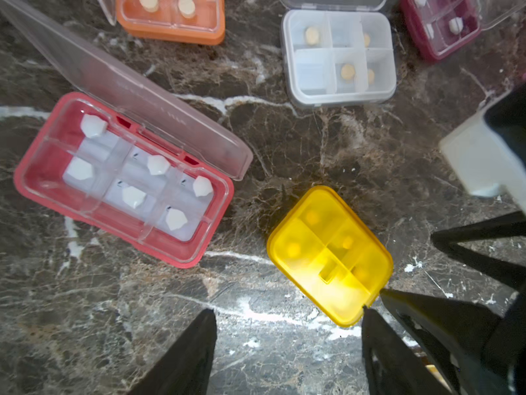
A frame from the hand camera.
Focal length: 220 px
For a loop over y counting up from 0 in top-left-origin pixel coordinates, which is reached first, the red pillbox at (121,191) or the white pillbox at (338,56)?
The white pillbox
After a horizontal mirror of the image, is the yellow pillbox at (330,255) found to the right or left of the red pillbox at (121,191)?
Left
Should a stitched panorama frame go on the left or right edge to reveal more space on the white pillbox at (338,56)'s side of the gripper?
Right
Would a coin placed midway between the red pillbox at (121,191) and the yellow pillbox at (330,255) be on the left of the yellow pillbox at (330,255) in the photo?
Yes
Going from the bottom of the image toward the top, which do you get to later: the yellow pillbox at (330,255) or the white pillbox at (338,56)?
The white pillbox
